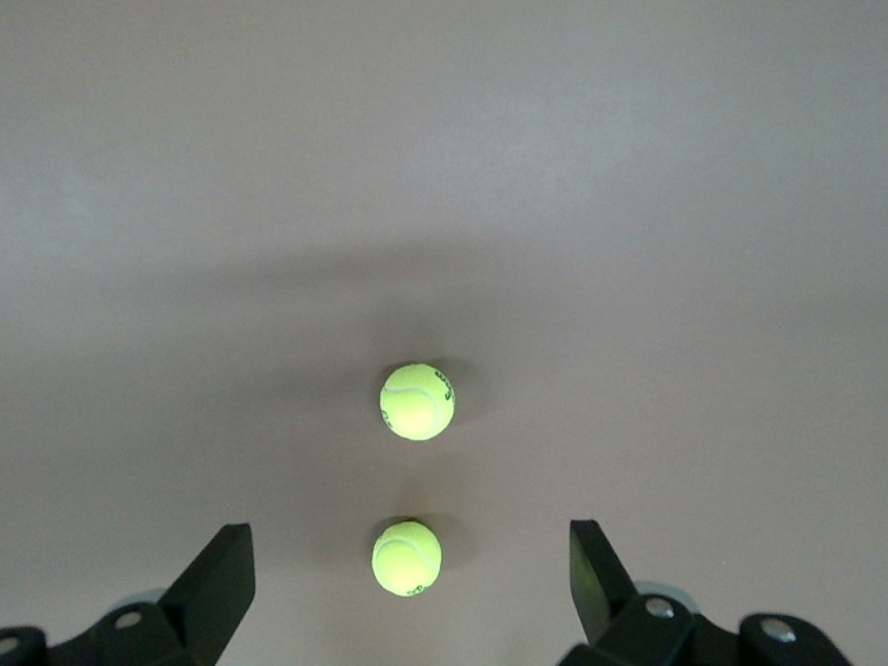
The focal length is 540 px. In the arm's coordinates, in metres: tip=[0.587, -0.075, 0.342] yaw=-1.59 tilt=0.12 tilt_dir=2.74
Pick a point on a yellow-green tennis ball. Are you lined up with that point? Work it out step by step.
Yellow-green tennis ball: at (418, 398)
Going straight down, the gripper lands at: (448, 315)
Offset right in the picture ≈ -0.024 m
Offset up in the picture ≈ -0.062 m
Picture right, in the arm's axes = (cos(yaw), sin(yaw)) = (cos(-1.59), sin(-1.59)) = (-0.019, -1.000)
Picture up, in the arm's axes = (-sin(yaw), cos(yaw)) = (1.000, -0.019)
Move = offset right × picture right + offset up × picture up = -0.024 × (-0.019, -1.000) + (-0.062) × (1.000, -0.019) = (-0.062, 0.025) m
New position = tip + move = (0.587, -0.075) + (-0.062, 0.025) = (0.525, -0.050) m
Length of the move = √((-0.062)² + 0.025²) = 0.067 m
Lined up (within 0.02 m)? 0.067 ≥ 0.02, so no
